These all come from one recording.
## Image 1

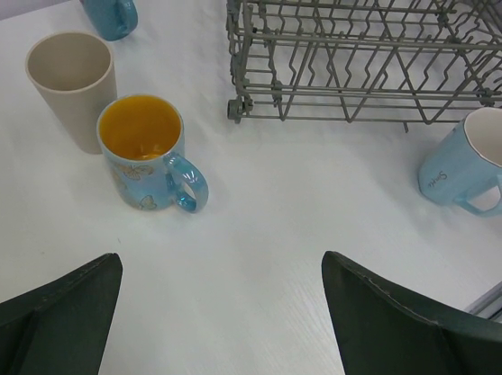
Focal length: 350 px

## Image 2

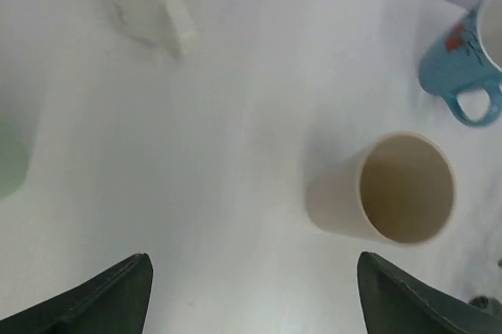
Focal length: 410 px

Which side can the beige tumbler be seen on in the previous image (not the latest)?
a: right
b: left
b
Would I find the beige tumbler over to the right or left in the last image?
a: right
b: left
a
